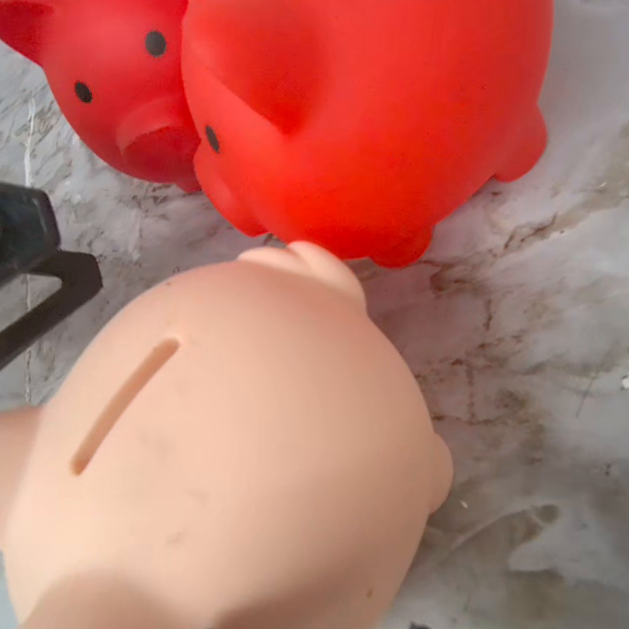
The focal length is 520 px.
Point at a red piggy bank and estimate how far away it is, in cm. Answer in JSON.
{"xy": [368, 26], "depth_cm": 12.5}
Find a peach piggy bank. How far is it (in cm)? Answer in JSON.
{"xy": [220, 486], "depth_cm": 9.8}
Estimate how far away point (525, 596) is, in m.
0.147
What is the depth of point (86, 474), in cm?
10.6
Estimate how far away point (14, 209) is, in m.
0.135
